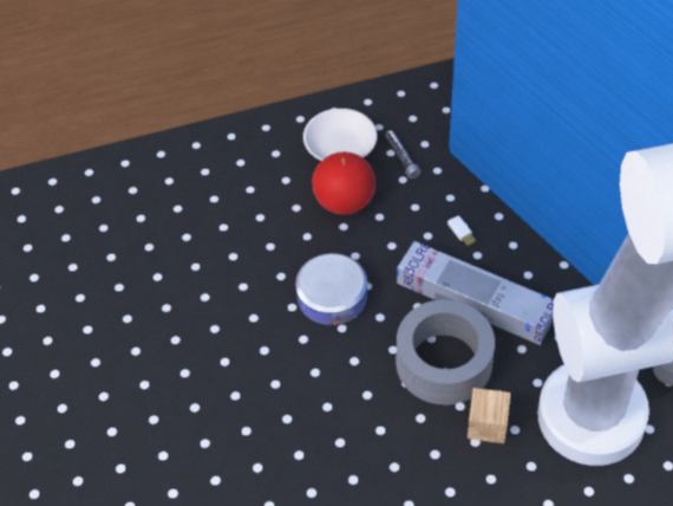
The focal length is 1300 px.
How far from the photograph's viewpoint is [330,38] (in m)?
2.886

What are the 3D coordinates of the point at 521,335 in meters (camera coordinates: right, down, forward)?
(0.219, 0.097, 1.536)

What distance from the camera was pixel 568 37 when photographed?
135.1 cm

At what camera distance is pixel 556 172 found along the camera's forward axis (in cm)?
151.3

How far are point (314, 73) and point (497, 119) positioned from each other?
1.303m

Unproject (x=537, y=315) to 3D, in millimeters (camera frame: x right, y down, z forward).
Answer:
(235, 72, 1516)

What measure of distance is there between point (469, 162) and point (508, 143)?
116 mm

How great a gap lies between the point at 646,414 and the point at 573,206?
25.7 centimetres

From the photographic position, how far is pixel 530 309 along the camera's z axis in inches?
59.87

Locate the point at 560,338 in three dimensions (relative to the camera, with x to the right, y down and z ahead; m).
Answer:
(0.232, 0.089, 1.344)

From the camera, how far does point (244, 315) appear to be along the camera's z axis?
1.570 metres

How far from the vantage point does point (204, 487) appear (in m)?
1.439

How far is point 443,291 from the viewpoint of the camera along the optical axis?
155.1 centimetres

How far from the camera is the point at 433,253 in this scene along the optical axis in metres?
1.572

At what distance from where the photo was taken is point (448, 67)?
180.1 cm
